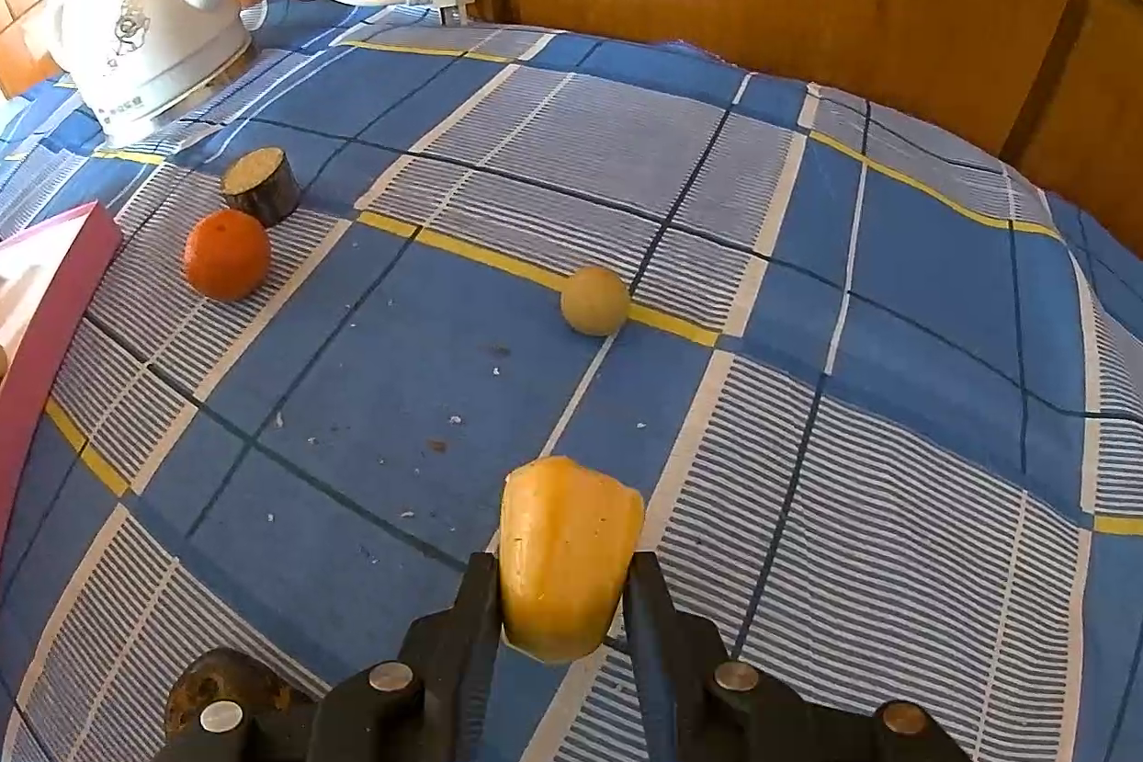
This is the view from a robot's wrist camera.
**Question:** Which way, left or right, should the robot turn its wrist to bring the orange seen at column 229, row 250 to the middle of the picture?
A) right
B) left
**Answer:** B

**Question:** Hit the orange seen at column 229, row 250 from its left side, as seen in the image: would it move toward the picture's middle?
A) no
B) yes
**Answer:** B

